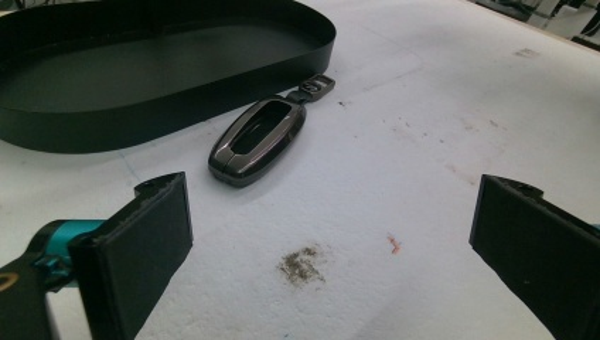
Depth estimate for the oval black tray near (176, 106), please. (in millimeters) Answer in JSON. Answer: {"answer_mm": 201}
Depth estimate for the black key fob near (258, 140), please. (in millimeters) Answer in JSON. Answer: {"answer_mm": 198}
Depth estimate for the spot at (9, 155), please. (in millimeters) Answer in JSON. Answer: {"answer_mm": 178}
